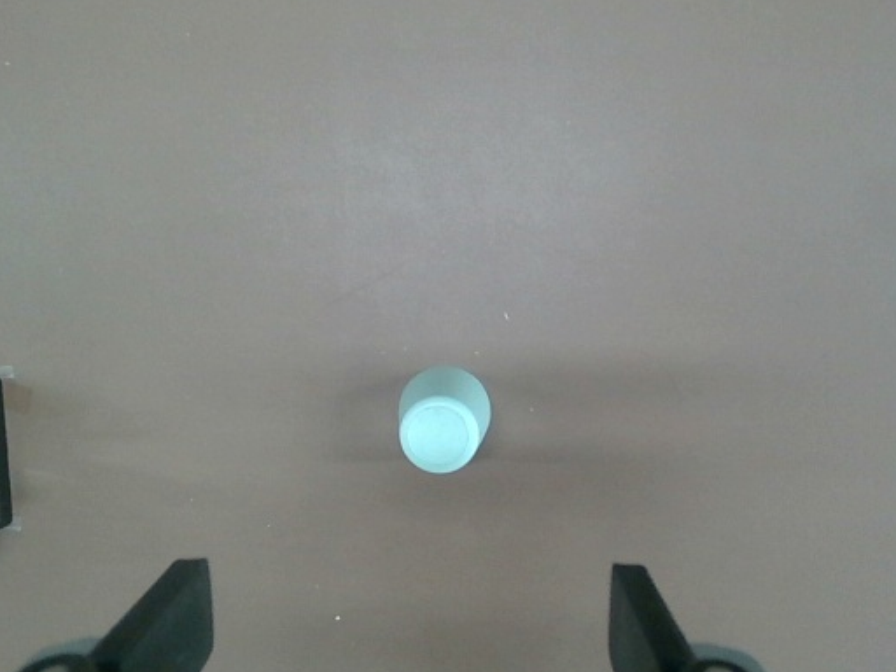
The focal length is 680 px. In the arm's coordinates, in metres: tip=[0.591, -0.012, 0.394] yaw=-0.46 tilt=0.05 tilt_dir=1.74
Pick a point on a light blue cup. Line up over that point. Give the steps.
Light blue cup: at (445, 401)
Spot straight below the gripper: (460, 373)
Gap right in the image ≈ -0.008 m
Gap up in the image ≈ -0.011 m
Image right, in the arm's axes = (cos(yaw), sin(yaw)) = (cos(-0.46), sin(-0.46)) = (0.896, -0.444)
Image up, in the arm's axes = (-sin(yaw), cos(yaw)) = (0.444, 0.896)
Move = gap right × image right + gap up × image up = -0.008 × (0.896, -0.444) + (-0.011) × (0.444, 0.896) = (-0.012, -0.006) m
Target = tip + move = (0.591, -0.012) + (-0.012, -0.006) = (0.579, -0.018) m
Length of the move = √((-0.012)² + (-0.006)²) = 0.013 m
Lined up to begin with (within 0.02 m)? 0.013 < 0.02, so yes
